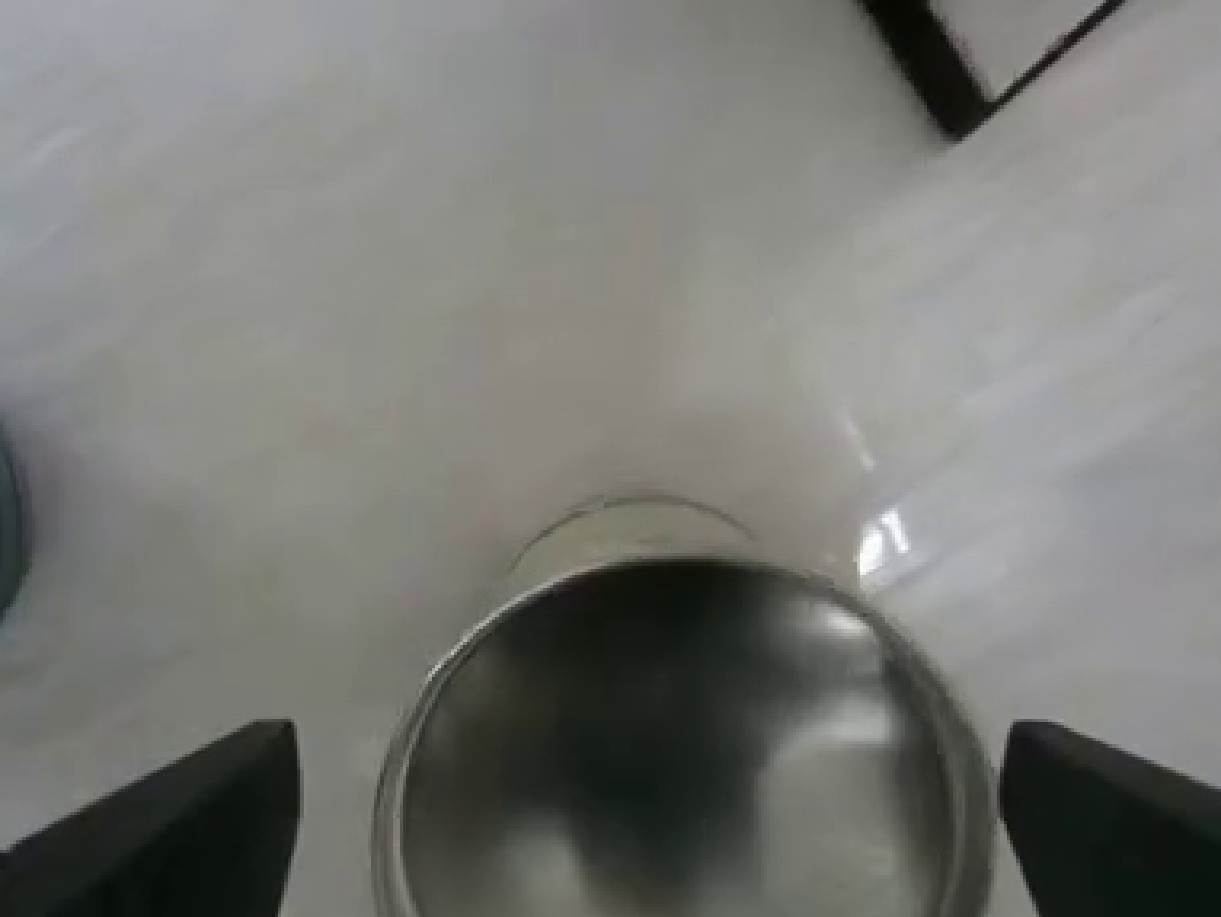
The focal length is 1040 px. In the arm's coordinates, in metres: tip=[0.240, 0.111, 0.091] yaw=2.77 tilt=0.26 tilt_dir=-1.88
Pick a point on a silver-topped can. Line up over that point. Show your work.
Silver-topped can: pixel (672, 838)
Spot straight below the gripper: (658, 764)
Error right in the picture ≈ 0.001 m
Error up in the picture ≈ -0.008 m
Picture right, in the arm's axes = (cos(yaw), sin(yaw)) = (cos(2.77), sin(2.77)) = (-0.932, 0.363)
Picture up, in the arm's axes = (-sin(yaw), cos(yaw)) = (-0.363, -0.932)
Move = error right × picture right + error up × picture up = 0.001 × (-0.932, 0.363) + (-0.008) × (-0.363, -0.932) = (0.002, 0.008) m
Target = tip + move = (0.240, 0.111) + (0.002, 0.008) = (0.242, 0.119) m
Distance to move = √(0.002² + 0.008²) = 0.008 m
Already lined up (within 0.02 m)? 0.008 < 0.02, so yes
